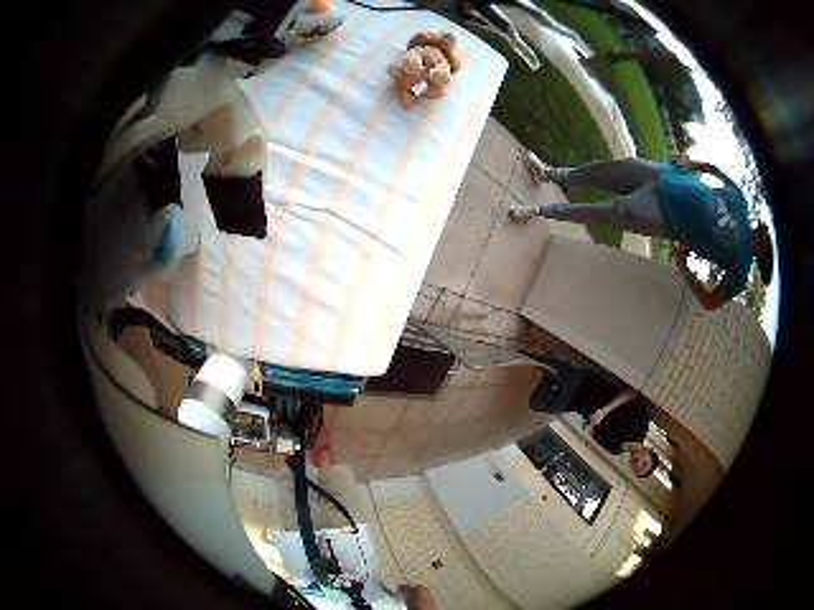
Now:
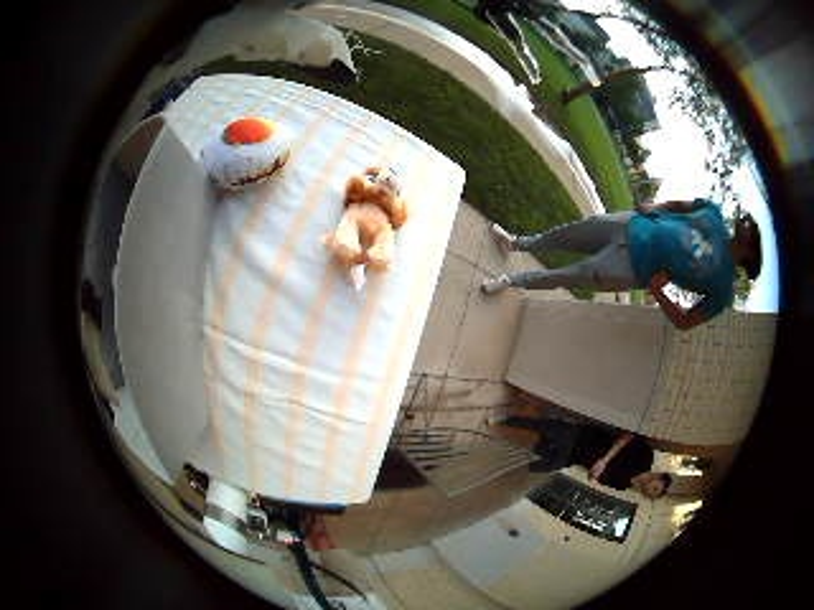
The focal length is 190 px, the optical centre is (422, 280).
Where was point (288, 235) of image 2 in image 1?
[352, 67]
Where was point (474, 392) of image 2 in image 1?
[488, 318]
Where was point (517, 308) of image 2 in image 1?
[542, 244]
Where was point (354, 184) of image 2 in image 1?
[419, 35]
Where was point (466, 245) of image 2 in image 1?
[498, 166]
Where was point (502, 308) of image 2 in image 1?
[527, 239]
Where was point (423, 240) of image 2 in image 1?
[469, 94]
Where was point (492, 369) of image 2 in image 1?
[509, 299]
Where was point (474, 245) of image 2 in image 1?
[506, 168]
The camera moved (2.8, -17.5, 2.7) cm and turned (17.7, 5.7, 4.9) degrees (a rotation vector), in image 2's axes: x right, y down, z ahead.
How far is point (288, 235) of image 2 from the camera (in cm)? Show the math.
Same point in image 1: (352, 67)
Lens distortion: too large to triangulate
Depth by eye ≈ 21.1 cm
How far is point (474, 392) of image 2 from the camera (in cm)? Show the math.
Same point in image 1: (488, 318)
Lens distortion: too large to triangulate
Depth by eye ≈ 135.1 cm
